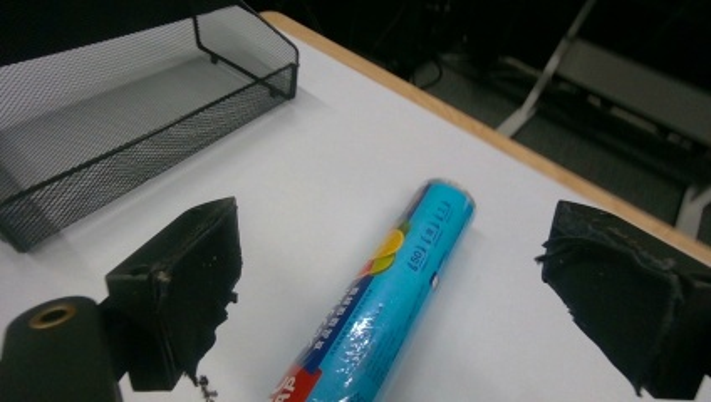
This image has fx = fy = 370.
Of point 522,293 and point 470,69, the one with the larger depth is point 470,69.
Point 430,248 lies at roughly 272 mm from the camera.
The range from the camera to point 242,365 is 251 mm.
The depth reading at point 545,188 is 430 mm.
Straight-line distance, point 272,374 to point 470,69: 2052 mm.
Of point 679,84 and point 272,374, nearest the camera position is point 272,374.
